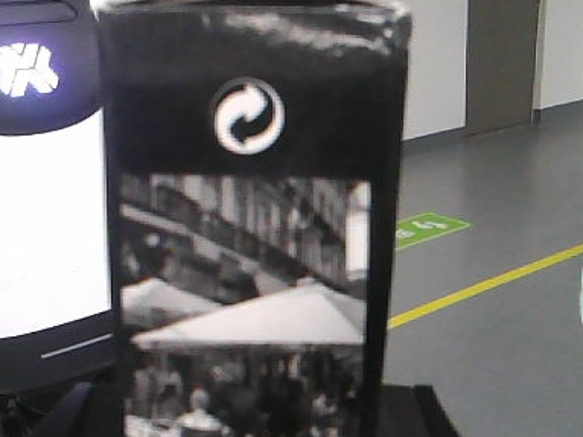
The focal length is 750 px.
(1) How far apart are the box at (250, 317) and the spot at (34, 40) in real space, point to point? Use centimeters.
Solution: I get 64.8 cm.
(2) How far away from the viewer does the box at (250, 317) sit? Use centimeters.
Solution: I'd estimate 8.1 cm.
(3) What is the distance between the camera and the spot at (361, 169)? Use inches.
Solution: 3.1 in or so.
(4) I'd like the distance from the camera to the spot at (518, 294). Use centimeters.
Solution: About 261.3 cm from the camera.
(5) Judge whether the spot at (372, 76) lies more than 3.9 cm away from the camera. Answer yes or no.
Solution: yes
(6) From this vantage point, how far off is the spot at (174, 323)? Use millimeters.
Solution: Somewhere near 80 mm.
